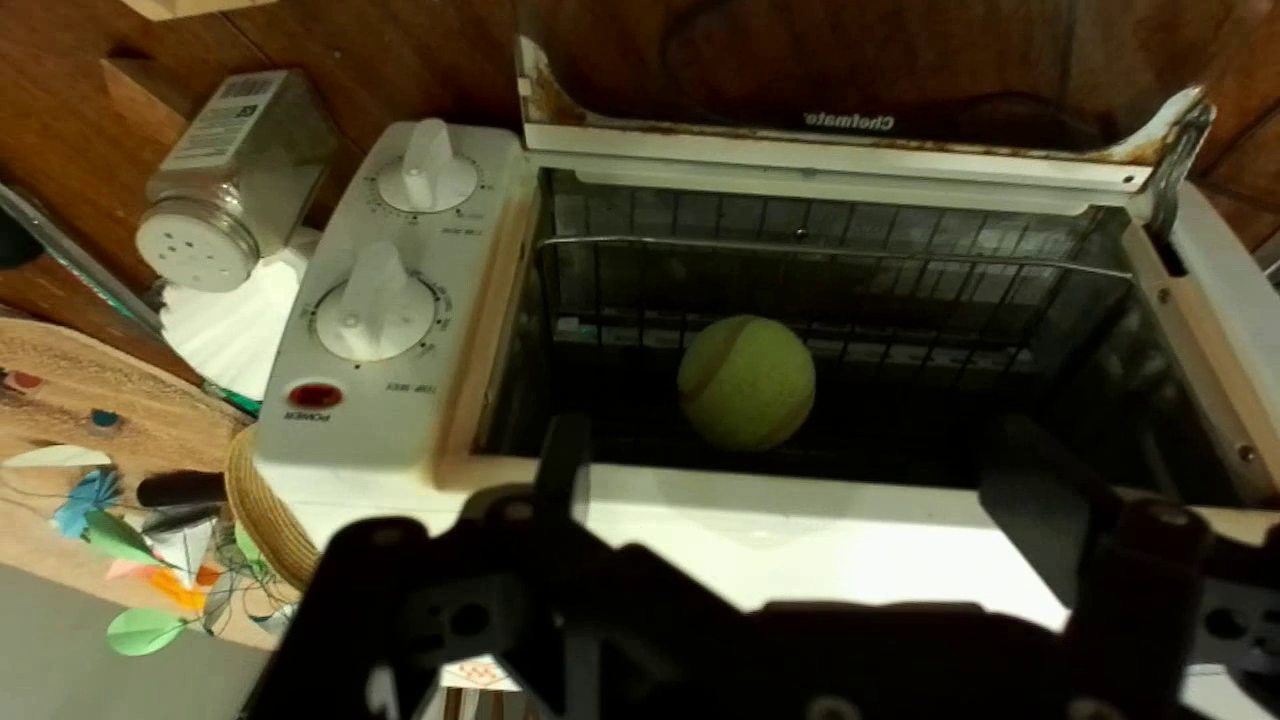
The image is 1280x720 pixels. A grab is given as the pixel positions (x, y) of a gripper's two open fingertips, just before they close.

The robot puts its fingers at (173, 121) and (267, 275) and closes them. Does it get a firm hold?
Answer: Yes

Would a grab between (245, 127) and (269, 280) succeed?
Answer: Yes

